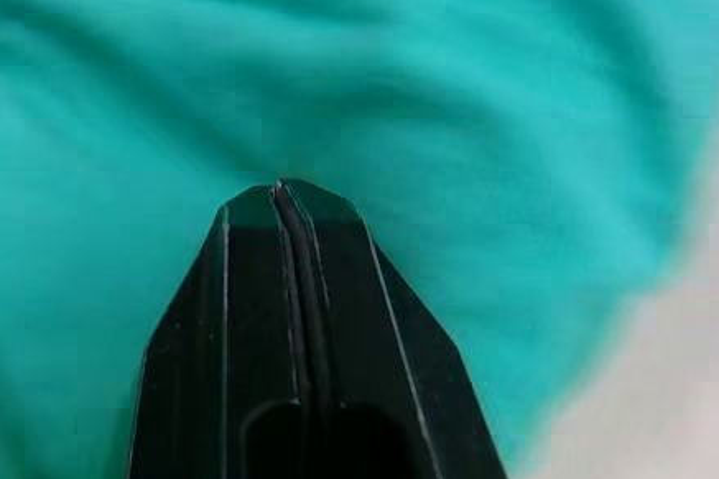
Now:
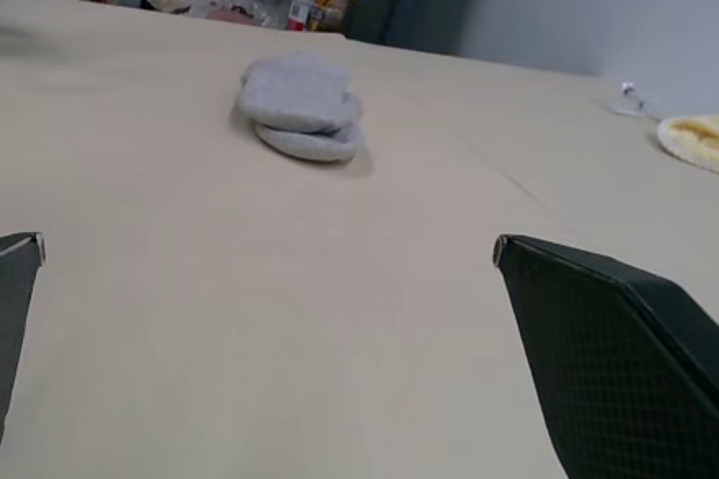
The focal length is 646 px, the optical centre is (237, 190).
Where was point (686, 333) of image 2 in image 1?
on the gripper
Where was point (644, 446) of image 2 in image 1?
on the gripper
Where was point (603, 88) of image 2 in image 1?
out of view
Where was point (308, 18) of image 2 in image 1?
out of view
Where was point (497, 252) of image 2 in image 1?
on the gripper
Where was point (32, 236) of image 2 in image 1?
on the gripper
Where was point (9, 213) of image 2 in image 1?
out of view
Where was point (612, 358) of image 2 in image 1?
on the gripper
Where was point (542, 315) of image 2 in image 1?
on the gripper
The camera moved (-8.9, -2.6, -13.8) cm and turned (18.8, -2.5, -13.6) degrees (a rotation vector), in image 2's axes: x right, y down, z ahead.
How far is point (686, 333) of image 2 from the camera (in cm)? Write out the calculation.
Match in image 1: it moves with the camera, so can't triangulate
Depth by eye ≈ 6.5 cm
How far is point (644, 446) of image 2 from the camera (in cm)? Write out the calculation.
Match in image 1: it moves with the camera, so can't triangulate
Depth by eye ≈ 6.7 cm
